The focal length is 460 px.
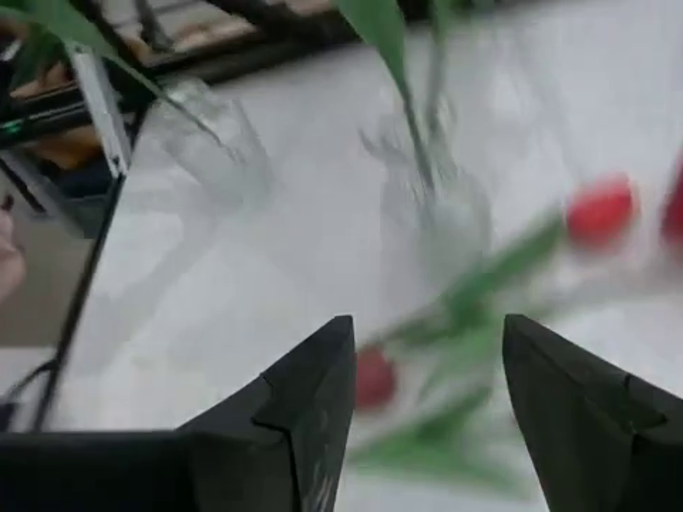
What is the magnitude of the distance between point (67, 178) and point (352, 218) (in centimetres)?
89.4

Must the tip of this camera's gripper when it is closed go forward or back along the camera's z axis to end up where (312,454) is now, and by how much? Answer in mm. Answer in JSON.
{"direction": "back", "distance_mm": 39}

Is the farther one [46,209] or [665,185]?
[46,209]

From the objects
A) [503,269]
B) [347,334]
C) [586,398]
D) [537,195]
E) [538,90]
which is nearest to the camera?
[586,398]

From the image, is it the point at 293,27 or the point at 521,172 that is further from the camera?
the point at 293,27

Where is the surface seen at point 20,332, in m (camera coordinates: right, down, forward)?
(-1.051, 0.251, 1.615)

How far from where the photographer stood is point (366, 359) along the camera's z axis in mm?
296

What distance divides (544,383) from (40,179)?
1.12 meters

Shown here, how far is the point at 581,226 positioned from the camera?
28.8 centimetres

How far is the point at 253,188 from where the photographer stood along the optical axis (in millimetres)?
444

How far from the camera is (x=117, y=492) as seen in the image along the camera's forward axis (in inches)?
1.47

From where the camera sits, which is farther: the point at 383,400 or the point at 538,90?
the point at 538,90

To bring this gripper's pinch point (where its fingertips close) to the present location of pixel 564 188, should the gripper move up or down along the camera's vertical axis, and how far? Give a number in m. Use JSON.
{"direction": "up", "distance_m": 0.072}

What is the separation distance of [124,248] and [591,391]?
0.50m

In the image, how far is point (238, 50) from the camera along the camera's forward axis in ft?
1.87

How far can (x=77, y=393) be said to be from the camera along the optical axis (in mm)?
406

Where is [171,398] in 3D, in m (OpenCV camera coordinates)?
(-0.130, 0.110, 0.368)

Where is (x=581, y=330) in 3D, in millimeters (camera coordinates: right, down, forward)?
(155, 48, 283)

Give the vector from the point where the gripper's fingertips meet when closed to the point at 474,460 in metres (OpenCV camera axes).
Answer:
(0.057, 0.101, 0.155)

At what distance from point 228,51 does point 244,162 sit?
0.23m

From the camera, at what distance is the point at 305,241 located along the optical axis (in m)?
0.41

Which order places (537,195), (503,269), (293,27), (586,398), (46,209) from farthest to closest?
(46,209), (293,27), (537,195), (503,269), (586,398)

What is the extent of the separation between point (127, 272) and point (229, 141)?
17.3cm

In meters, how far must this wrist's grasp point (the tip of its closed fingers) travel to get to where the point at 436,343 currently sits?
0.21

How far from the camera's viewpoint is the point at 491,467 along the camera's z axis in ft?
0.85

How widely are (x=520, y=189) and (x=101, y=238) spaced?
41.6cm

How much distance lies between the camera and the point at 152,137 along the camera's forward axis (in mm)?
570
